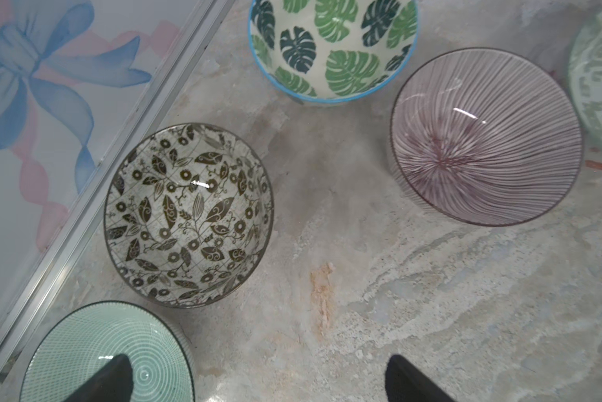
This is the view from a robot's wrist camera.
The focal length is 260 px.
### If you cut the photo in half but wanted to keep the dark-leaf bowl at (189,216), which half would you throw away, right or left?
Right.

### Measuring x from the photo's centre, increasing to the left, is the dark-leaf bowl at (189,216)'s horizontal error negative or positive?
Positive.

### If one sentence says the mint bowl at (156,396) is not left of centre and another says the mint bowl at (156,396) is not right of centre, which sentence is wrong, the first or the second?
The first.

